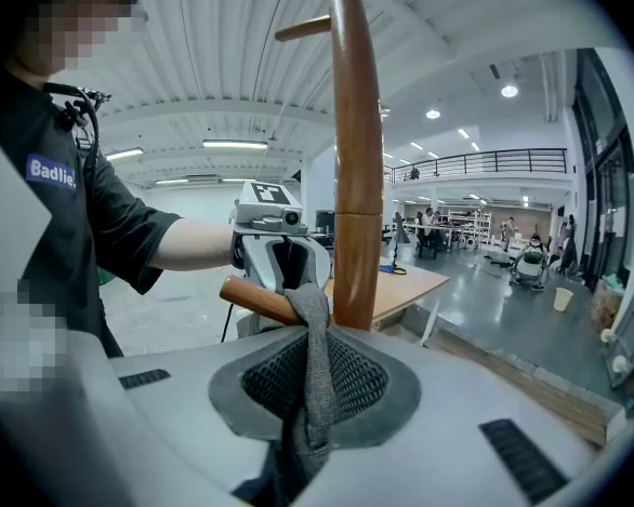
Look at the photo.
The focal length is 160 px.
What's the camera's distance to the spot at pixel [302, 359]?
3.8in.
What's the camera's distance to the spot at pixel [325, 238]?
116.7in.
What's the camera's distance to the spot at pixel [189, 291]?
98.5in.
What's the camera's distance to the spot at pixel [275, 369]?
2.9in.
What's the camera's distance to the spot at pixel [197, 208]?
190.8in.
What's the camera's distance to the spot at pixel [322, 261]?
7.0in.
